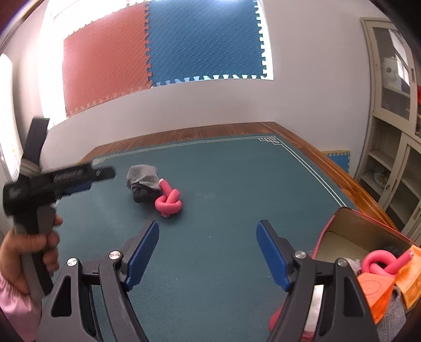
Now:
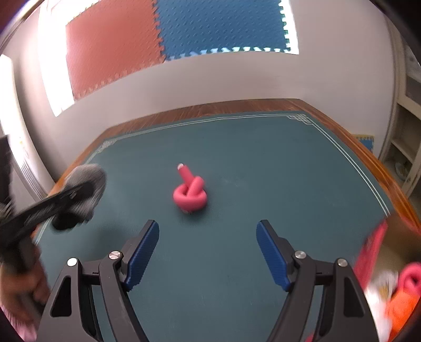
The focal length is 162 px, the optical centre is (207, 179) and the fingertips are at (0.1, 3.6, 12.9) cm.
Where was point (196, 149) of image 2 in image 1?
[175, 168]
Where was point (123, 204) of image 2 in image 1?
[112, 213]
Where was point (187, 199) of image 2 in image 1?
[167, 205]
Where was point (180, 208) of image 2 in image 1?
[161, 213]
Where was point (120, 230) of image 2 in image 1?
[109, 234]
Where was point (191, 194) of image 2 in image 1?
[170, 202]
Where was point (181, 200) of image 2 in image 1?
[162, 206]
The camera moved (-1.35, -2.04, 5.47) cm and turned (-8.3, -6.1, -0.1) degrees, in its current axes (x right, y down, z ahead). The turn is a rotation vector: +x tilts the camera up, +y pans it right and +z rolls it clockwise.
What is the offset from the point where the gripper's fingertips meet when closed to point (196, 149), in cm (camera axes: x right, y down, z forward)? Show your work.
Same point in image 1: (175, 168)
Lens distortion: small
With the camera's turn undone = (175, 168) rotated by (8.3, 6.1, 0.1) degrees = (192, 144)
Disparity in y = 144 - 149 = -5 px, too small to triangulate
Estimated depth ≈ 34.9 cm
Right of the camera = (x - centre x) · depth / focal length = (196 - 207) · 34.9 / 162 = -2.4 cm
Down from the camera = (y - centre y) · depth / focal length = (149 - 179) · 34.9 / 162 = -6.5 cm
From the fingertips = (right, down, depth) - fingertips = (-2.4, -6.5, 34.9) - (0.1, 3.6, 12.9) = (-2.5, -10.1, 22.0) cm
Between the fingers? no
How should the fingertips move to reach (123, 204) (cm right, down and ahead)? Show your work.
Same point in image 1: (112, 213)
Lens distortion: too large to triangulate
Estimated depth ≈ 25.1 cm
Right of the camera ≈ -14.4 cm
Down from the camera ≈ 4.4 cm
From the fingertips = (right, down, depth) - fingertips = (-14.4, 4.4, 25.1) - (0.1, 3.6, 12.9) = (-14.5, 0.8, 12.2) cm
Between the fingers? no
